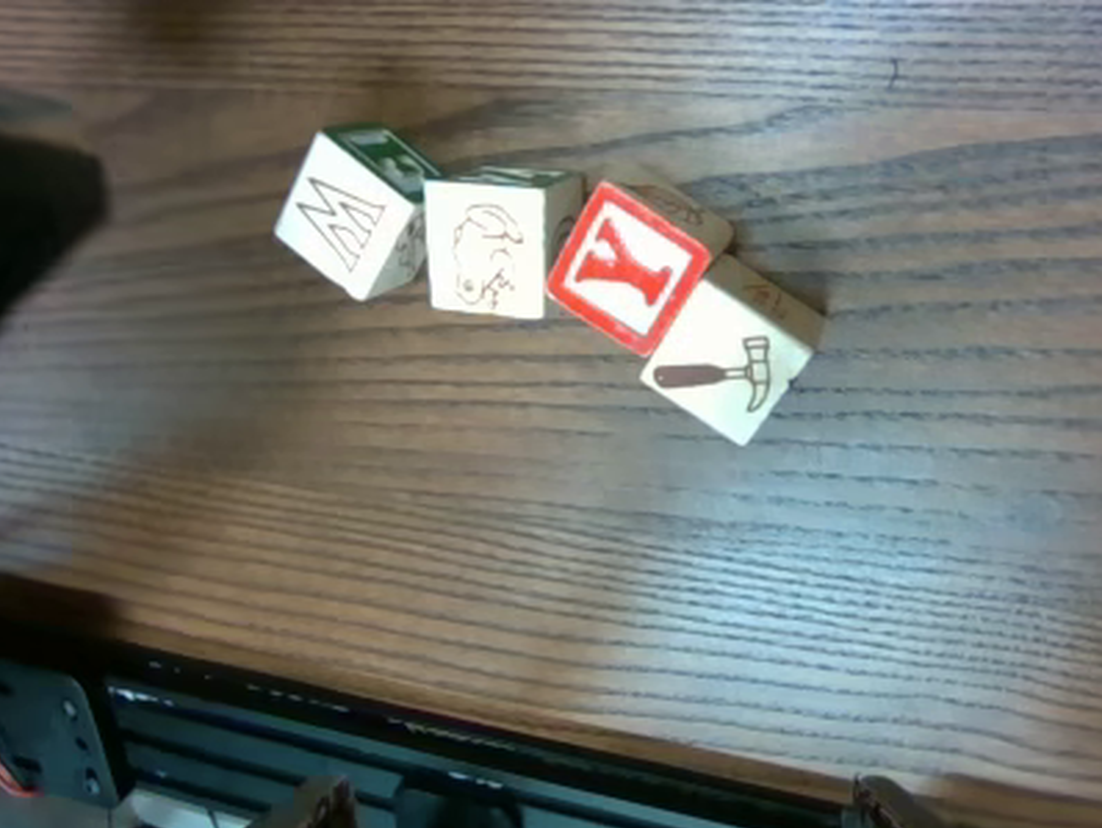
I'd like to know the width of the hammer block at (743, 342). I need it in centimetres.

2.9

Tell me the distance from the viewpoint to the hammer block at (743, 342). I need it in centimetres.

20.2

